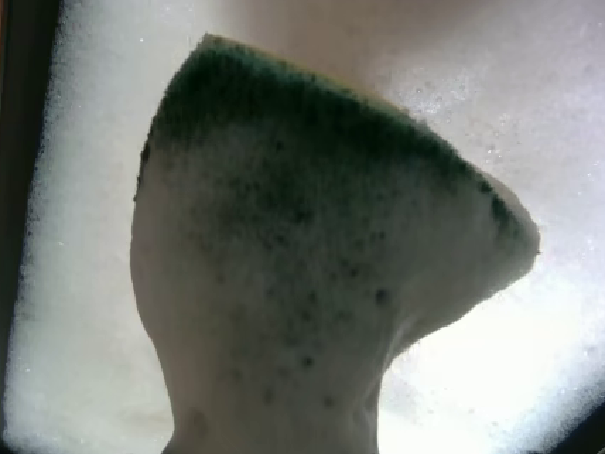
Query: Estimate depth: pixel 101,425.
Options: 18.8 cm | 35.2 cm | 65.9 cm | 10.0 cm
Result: 18.8 cm
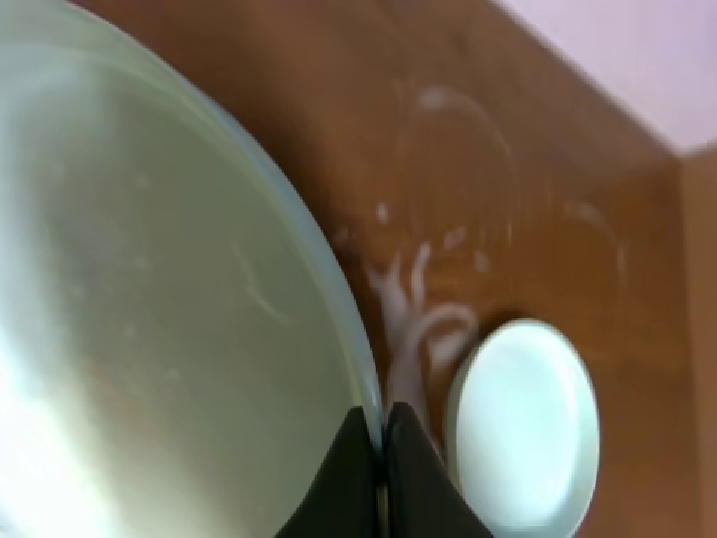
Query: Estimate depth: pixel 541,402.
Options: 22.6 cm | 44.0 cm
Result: 44.0 cm
